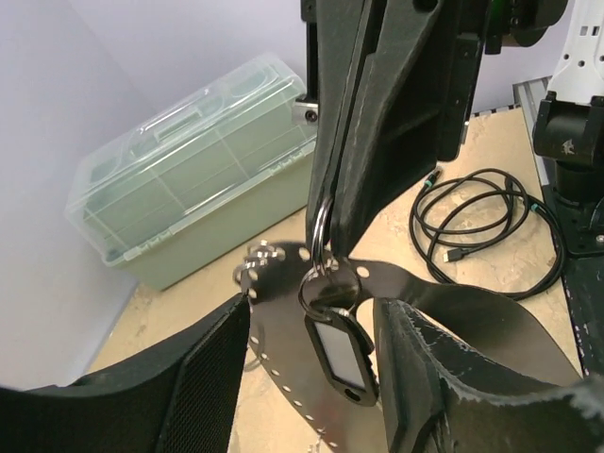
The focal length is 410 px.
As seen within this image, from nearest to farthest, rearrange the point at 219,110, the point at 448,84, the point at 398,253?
the point at 448,84 → the point at 398,253 → the point at 219,110

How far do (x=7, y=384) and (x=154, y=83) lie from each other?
1.990ft

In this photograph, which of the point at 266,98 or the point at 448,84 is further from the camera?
the point at 266,98

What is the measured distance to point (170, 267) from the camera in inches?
27.84

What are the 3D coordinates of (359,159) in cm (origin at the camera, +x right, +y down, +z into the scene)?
(1.6, -1.9, 11.4)

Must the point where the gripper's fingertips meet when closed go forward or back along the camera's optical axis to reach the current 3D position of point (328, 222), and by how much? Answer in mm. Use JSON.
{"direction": "back", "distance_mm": 33}

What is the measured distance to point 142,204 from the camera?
635 mm

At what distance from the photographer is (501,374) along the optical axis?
74mm

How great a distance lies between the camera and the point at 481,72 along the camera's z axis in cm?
70.0

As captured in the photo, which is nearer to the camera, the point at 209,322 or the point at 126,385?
the point at 126,385

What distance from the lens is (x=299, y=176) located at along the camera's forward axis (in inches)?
26.50

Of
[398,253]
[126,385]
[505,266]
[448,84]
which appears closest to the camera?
[126,385]

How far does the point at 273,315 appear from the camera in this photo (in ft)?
0.46

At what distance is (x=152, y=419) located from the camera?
71mm

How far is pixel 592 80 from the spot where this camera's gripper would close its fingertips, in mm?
393

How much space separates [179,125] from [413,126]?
579 mm

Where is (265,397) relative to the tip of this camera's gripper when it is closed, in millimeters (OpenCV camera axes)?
(-50, 187, 357)

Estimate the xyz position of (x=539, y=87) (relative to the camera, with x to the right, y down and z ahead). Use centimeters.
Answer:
(41.6, -24.5, 67.3)

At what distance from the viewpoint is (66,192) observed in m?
0.74

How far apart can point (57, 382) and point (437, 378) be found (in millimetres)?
766

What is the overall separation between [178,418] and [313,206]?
0.202 feet

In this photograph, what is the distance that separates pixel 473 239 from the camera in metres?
0.52

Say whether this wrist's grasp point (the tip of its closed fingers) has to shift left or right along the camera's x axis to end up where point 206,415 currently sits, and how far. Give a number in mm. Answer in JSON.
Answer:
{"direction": "left", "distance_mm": 29}

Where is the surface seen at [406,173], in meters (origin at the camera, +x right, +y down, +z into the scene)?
(0.040, -0.020, 0.153)

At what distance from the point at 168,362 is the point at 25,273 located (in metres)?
0.71

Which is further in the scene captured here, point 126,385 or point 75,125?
point 75,125

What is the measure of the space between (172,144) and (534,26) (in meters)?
0.51
